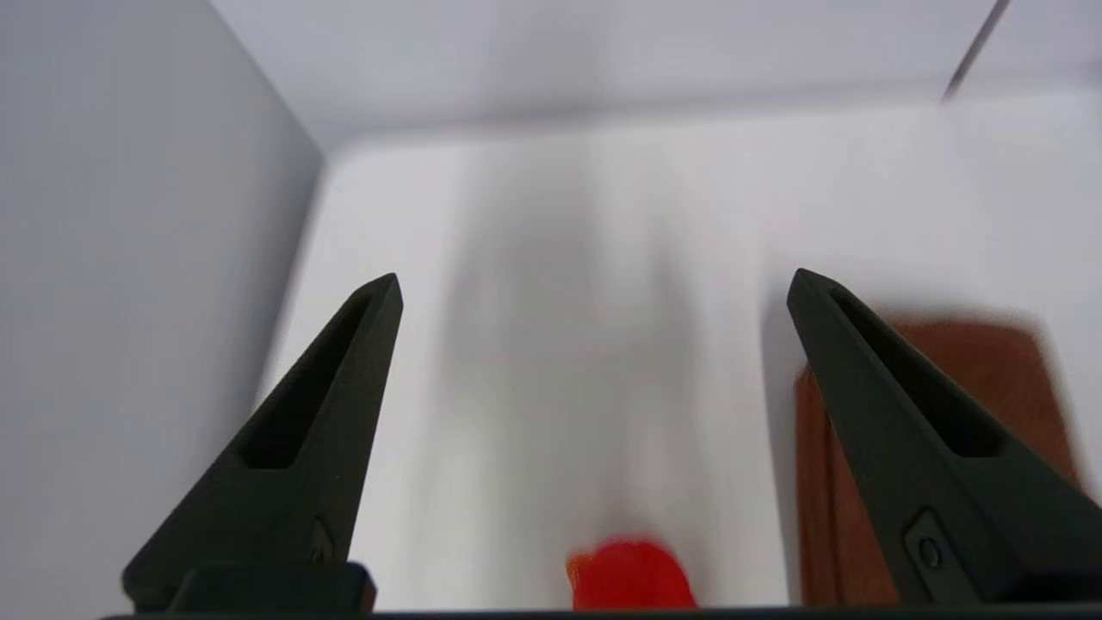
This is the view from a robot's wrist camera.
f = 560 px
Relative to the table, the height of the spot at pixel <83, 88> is 0.127 m.
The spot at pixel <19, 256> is 0.119 m above the table.
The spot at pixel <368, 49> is 0.065 m above the table.
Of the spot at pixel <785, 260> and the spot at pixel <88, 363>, the spot at pixel <88, 363> is higher.
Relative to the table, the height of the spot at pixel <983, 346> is 0.038 m.
